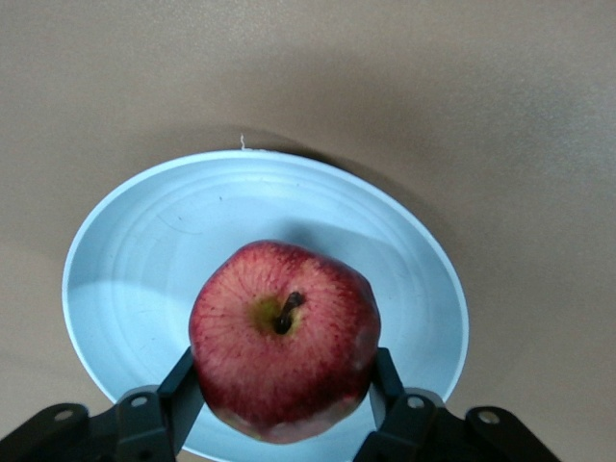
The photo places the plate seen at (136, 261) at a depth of 18 cm.
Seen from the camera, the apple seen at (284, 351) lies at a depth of 12 cm.
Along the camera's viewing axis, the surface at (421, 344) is 19 cm out.
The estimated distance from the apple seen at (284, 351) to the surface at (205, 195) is 8 cm.
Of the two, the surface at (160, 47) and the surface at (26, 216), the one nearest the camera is the surface at (160, 47).
